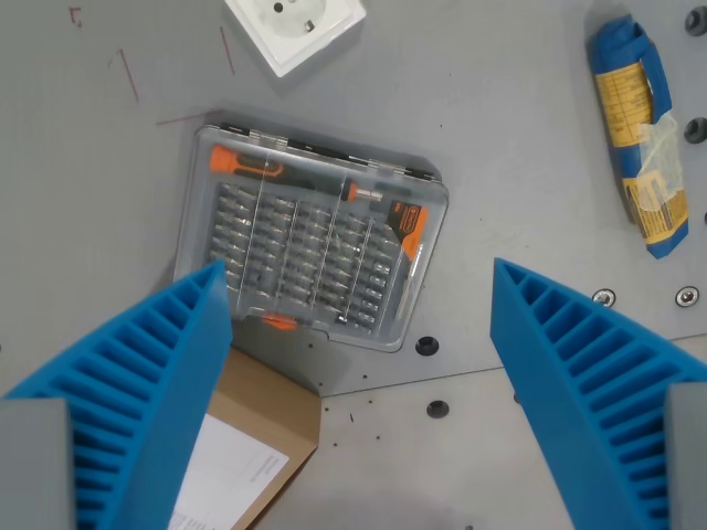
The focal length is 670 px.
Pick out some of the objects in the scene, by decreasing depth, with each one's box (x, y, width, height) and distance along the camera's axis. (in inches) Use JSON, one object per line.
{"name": "cardboard box", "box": [209, 350, 112, 180], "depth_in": 18.6}
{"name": "clear plastic screwdriver set", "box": [176, 125, 273, 226], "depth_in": 18.0}
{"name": "blue and yellow package", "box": [592, 15, 96, 243], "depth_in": 16.0}

